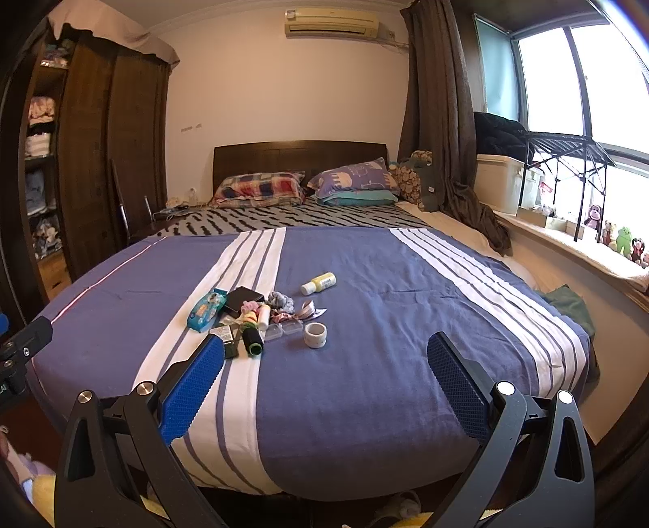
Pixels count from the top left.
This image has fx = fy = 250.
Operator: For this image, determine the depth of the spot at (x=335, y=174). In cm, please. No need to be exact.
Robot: Approx. 166 centimeters.
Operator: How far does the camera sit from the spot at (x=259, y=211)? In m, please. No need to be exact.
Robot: Approx. 1.50 meters.
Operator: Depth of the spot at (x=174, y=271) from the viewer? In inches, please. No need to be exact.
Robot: Approx. 25 inches.
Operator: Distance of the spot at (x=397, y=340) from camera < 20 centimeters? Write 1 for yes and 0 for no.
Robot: 0
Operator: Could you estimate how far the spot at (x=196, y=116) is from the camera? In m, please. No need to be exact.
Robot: Approx. 1.71 meters.
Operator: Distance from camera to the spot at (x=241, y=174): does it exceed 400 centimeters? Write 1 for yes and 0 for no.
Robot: 0
